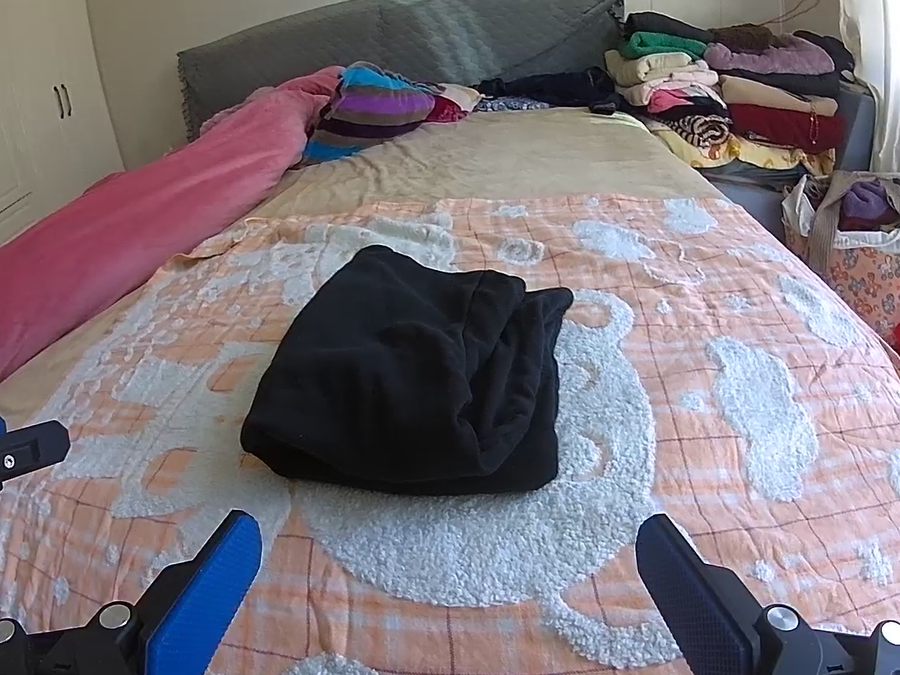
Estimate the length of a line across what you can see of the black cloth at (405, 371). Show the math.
Real span ≈ 19.4 cm
Opposite edges: (276, 353), (558, 394)
Span in the image = √((558 − 276)² + (394 − 353)²) = 285 px
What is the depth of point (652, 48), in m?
1.25
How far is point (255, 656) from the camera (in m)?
0.22
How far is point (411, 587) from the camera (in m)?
0.24
